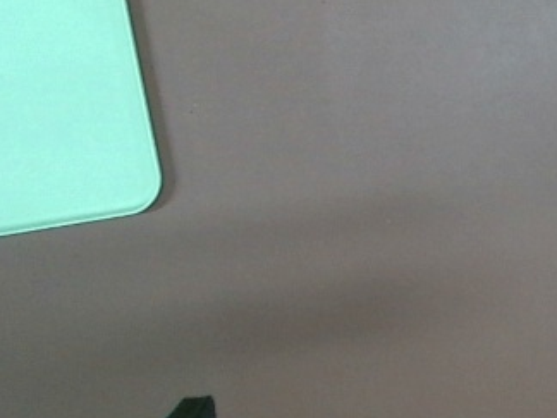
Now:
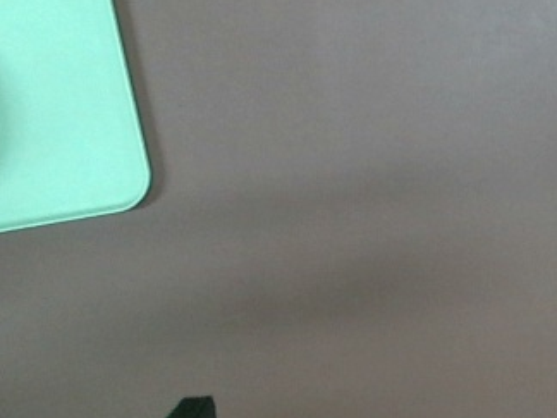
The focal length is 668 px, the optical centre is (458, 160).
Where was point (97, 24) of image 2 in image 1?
[112, 33]
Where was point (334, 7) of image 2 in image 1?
[342, 18]
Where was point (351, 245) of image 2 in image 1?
[356, 249]
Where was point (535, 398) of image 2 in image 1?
[535, 401]
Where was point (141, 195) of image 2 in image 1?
[152, 198]
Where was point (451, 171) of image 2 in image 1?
[454, 177]
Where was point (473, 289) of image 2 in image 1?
[475, 294]
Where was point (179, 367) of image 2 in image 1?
[185, 369]
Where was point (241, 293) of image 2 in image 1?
[247, 296]
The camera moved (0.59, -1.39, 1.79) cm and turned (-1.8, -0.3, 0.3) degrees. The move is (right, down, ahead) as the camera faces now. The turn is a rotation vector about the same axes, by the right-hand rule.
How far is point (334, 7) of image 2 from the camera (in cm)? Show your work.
Same point in image 1: (342, 18)
Lens distortion: small
Without the rotation = (342, 18) rotated by (1.8, 0.3, -0.3) degrees = (344, -3)
Shift in x = 344 - 334 = 10 px
Pixels from centre = 344 - 458 = -114 px
Depth = (focal length * move right - pixels from centre * move ahead) / shift = (668 * 0.59 - (-114) * 1.79) / 10 = (394.12 - (-204.06)) / 10 = 598.18 / 10 = 59.8 cm
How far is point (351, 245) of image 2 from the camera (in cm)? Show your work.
Same point in image 1: (356, 249)
Lens distortion: small
Without the rotation = (356, 249) rotated by (1.8, 0.3, -0.3) degrees = (360, 228)
Shift in y = 228 - 245 = -17 px
Pixels from centre = 228 - 160 = 68 px
Depth = (focal length * move down - pixels from centre * move ahead) / shift = (668 * (-1.39) - 68 * 1.79) / (-17) = (-928.52 - 121.72) / (-17) = -1050.24 / (-17) = 61.8 cm
